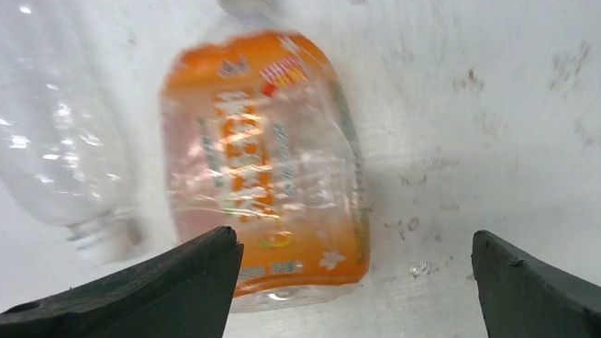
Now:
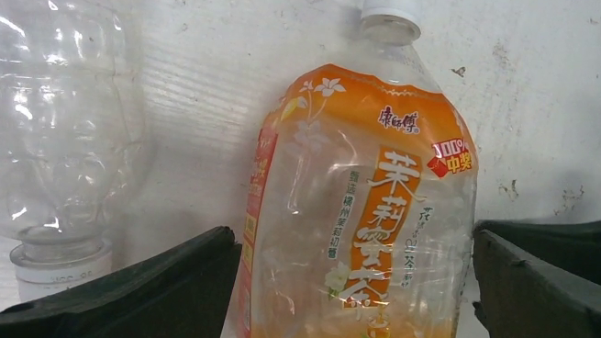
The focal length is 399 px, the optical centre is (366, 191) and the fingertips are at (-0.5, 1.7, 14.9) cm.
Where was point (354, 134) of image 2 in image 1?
[193, 92]
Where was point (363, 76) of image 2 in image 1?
[200, 48]
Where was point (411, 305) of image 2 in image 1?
[303, 210]
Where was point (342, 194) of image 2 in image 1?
[199, 137]
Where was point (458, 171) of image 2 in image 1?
[289, 86]
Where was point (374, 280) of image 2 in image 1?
[259, 196]
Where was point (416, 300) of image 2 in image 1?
[306, 205]
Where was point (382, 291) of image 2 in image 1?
[269, 203]
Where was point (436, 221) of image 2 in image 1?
[295, 134]
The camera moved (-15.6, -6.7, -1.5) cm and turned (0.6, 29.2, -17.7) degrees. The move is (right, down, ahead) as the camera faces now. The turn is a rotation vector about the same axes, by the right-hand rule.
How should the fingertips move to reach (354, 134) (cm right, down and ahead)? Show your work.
Same point in image 1: (193, 92)
Lens distortion: small
With the camera's turn undone = (193, 92) rotated by (-0.6, -29.2, 17.7) degrees = (-80, -59)
Parallax in x = -80 - 354 = -434 px
Pixels from centre = -80 - 366 = -446 px
Depth = (focal length * move right - pixels from centre * move ahead) / parallax = (399 * (-15.6) - (-446) * (-1.5)) / (-434) = (-6224.4 - 669) / (-434) = -6893.4 / (-434) = 15.9 cm
Right of the camera = (x - centre x) * depth / focal length = (354 - 366) * 15.9 / 399 = -0.5 cm
Down from the camera = (y - centre y) * depth / focal length = (134 - 191) * 15.9 / 399 = -2.3 cm
From the fingertips = (right, down, depth) - fingertips = (-0.5, -2.3, 15.9) - (-0.5, 1.7, 14.9) = (0.0, -4.0, 1.0) cm
Between the fingers? no
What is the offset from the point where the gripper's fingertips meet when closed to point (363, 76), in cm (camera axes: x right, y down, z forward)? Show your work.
Same point in image 1: (200, 48)
Lens distortion: small
With the camera's turn undone = (200, 48) rotated by (-0.6, -29.2, 17.7) degrees = (-42, -109)
Parallax in x = -42 - 363 = -405 px
Pixels from centre = -42 - 366 = -408 px
Depth = (focal length * move right - pixels from centre * move ahead) / parallax = (399 * (-15.6) - (-408) * (-1.5)) / (-405) = (-6224.4 - 612) / (-405) = -6836.4 / (-405) = 16.9 cm
Right of the camera = (x - centre x) * depth / focal length = (363 - 366) * 16.9 / 399 = -0.1 cm
Down from the camera = (y - centre y) * depth / focal length = (76 - 191) * 16.9 / 399 = -4.9 cm
From the fingertips = (right, down, depth) - fingertips = (-0.1, -4.9, 16.9) - (-0.5, 1.7, 14.9) = (0.4, -6.6, 2.0) cm
Between the fingers? no
